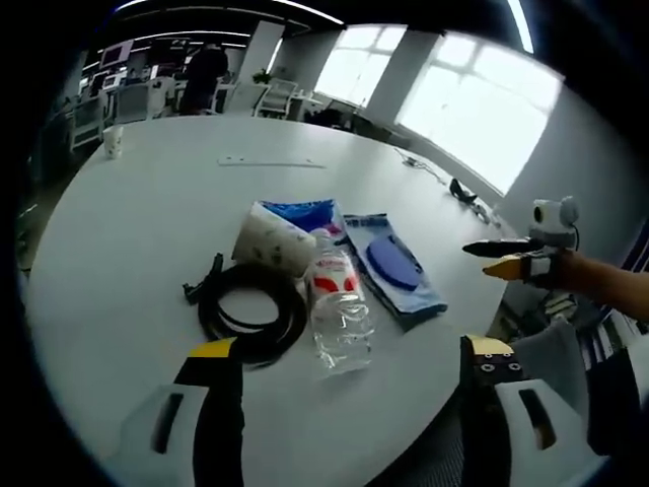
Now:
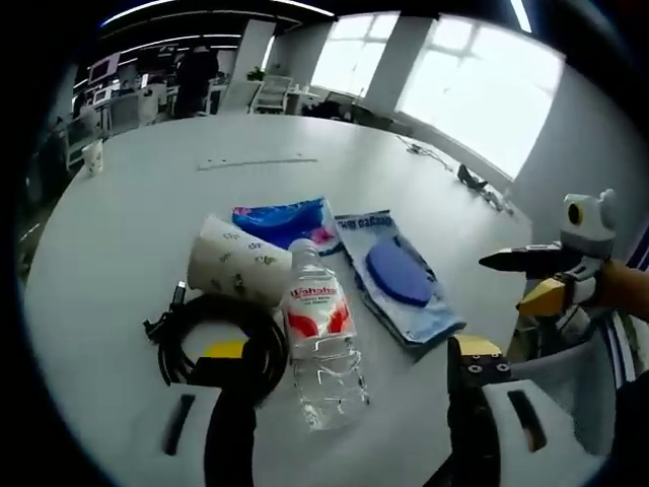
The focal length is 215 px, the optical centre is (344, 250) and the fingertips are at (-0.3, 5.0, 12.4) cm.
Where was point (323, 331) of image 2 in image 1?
[341, 291]
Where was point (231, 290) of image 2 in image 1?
[269, 259]
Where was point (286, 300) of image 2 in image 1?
[311, 270]
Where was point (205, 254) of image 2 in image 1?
[255, 227]
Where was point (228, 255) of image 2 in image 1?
[272, 230]
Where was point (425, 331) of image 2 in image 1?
[413, 306]
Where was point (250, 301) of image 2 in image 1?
[282, 270]
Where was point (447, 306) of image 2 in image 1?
[432, 292]
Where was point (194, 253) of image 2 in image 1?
[245, 225]
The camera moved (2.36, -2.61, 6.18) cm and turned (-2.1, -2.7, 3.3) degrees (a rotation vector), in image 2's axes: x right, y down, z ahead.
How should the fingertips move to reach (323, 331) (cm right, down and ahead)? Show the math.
Same point in image 1: (341, 291)
Lens distortion: too large to triangulate
Estimated depth ~ 14.1 cm
Right of the camera ~ -1.4 cm
Down from the camera ~ 5.6 cm
Offset = (right, down, depth) - fingertips = (-1.4, 5.6, 14.1) - (-0.3, 5.0, 12.4) = (-1.1, 0.6, 1.7) cm
Between the fingers? no
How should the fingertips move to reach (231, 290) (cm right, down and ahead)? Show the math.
Same point in image 1: (269, 259)
Lens distortion: too large to triangulate
Estimated depth ~ 15.5 cm
Right of the camera ~ -9.1 cm
Down from the camera ~ 3.3 cm
Offset = (right, down, depth) - fingertips = (-9.1, 3.3, 15.5) - (-0.3, 5.0, 12.4) = (-8.8, -1.7, 3.1) cm
Between the fingers? no
